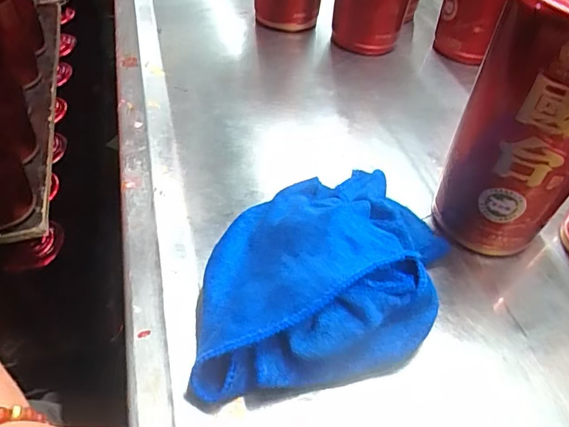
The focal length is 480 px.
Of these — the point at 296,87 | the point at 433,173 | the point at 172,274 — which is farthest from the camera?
the point at 296,87

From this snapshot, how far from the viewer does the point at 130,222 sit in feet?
1.10

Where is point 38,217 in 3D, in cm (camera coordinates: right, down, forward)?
(-28.1, 0.4, 54.8)

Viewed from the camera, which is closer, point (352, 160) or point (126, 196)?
point (126, 196)

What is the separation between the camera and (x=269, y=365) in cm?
25.5

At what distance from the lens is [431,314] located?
0.28 m

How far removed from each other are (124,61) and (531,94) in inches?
14.47

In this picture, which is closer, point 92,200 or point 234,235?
point 234,235

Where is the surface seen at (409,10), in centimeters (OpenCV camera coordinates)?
(13.5, -21.9, 52.0)

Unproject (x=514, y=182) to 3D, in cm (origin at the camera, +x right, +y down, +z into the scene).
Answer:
(13.4, -1.8, 28.0)

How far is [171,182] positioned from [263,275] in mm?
127

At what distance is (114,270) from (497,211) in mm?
661

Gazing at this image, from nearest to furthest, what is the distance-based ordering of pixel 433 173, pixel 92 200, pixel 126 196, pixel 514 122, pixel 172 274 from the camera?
pixel 514 122 → pixel 172 274 → pixel 126 196 → pixel 433 173 → pixel 92 200

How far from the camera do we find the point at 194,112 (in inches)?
16.81

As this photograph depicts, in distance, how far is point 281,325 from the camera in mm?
255

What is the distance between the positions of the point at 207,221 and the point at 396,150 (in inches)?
6.64

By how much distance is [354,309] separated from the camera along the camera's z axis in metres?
0.26

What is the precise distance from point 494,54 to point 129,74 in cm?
32.5

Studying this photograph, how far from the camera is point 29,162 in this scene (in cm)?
58.0

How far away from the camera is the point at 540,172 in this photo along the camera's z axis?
0.27 meters

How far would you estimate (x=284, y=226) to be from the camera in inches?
11.73

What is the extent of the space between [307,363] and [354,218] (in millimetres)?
90

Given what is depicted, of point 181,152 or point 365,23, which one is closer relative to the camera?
point 181,152
